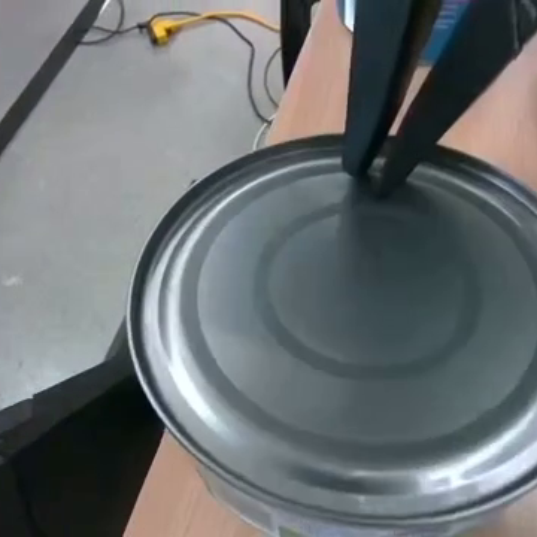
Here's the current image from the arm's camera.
What's the distance between the gripper's fingertips and the silver-grey tin near column 373, row 337 in cm? Digits only.
2.8
